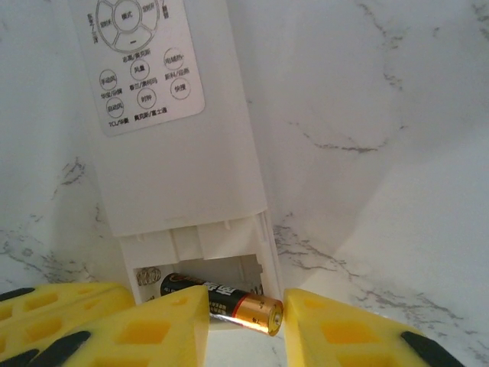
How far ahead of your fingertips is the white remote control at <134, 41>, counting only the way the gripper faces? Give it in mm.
Approx. 27 millimeters.
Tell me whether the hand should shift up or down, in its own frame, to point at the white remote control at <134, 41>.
In the gripper's frame, the vertical direction toward the white remote control at <134, 41> is up.
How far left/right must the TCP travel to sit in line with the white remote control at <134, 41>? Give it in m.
Roughly 0.033 meters to the left for the white remote control at <134, 41>.
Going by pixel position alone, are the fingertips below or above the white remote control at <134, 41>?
In the photo, the fingertips are below the white remote control at <134, 41>.
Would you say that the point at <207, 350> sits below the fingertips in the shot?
Yes.
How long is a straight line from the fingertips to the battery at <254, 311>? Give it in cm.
Estimated at 0.5 centimeters.
